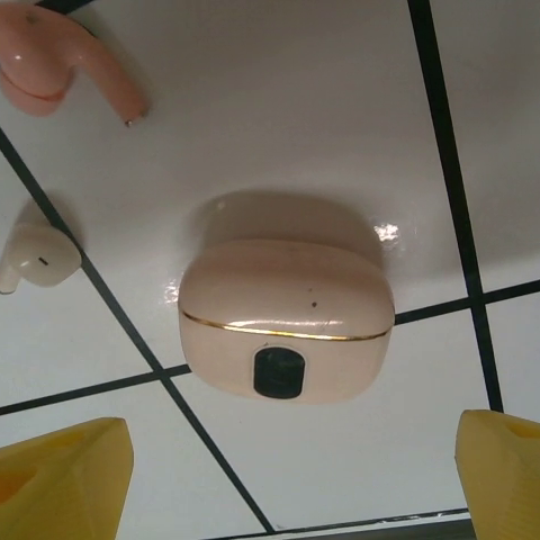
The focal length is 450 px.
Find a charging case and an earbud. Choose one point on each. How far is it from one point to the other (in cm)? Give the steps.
Charging case: pixel (286, 320), depth: about 10.2 cm
Earbud: pixel (41, 255), depth: about 11.2 cm
Difference across the image: about 6.4 cm
Depth difference = 11.2 - 10.2 = 1.0 cm
Distance = sqrt(difference across the image^2 + depth difference^2) = sqrt(6.4^2 + 1.0^2) = 6.5 cm
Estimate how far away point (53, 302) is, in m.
0.134
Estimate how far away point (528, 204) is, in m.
0.105
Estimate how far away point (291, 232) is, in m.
0.114
